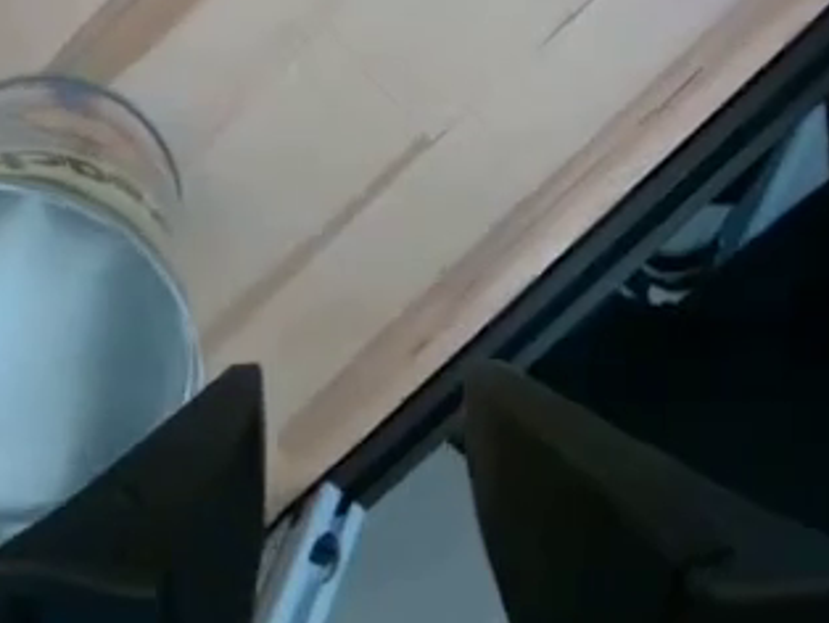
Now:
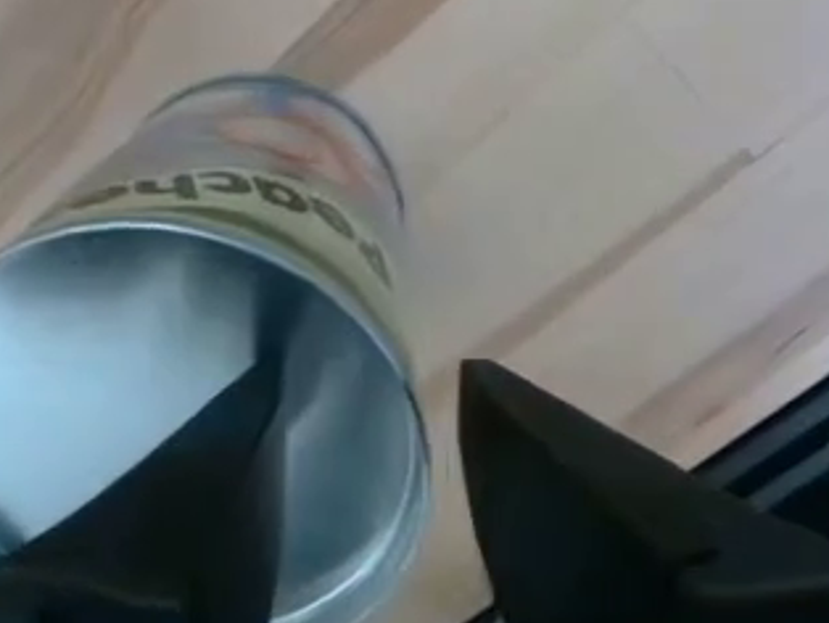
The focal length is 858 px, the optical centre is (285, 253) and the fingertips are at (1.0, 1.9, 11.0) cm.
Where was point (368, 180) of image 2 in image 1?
[147, 160]
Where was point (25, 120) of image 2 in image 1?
out of view
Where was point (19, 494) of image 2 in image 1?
out of view
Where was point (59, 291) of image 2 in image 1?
out of view
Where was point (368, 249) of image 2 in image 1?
[156, 215]
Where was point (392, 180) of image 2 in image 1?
[168, 161]
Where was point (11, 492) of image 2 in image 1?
out of view
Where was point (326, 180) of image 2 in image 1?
[117, 159]
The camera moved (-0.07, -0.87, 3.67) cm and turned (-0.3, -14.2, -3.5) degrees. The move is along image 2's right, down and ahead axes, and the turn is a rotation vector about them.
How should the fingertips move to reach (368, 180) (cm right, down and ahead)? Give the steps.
In image 1: (147, 160)
Lens distortion: too large to triangulate
Estimated depth ≈ 15.8 cm
Right of the camera = (x - centre x) × depth / focal length = (368 - 285) × 15.8 / 858 = 1.5 cm
Down from the camera = (y - centre y) × depth / focal length = (180 - 253) × 15.8 / 858 = -1.3 cm
Offset = (right, down, depth) - fingertips = (1.5, -1.3, 15.8) - (1.0, 1.9, 11.0) = (0.5, -3.2, 4.8) cm
Between the fingers? no
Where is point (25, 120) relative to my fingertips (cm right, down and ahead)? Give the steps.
In image 1: out of view, so can't triangulate
Estimated depth ≈ 20.1 cm
Right of the camera = (x - centre x) × depth / focal length = (25 - 285) × 20.1 / 858 = -6.1 cm
Down from the camera = (y - centre y) × depth / focal length = (120 - 253) × 20.1 / 858 = -3.1 cm
Offset = (right, down, depth) - fingertips = (-6.1, -3.1, 20.1) - (1.0, 1.9, 11.0) = (-7.1, -5.0, 9.1) cm
Between the fingers? no
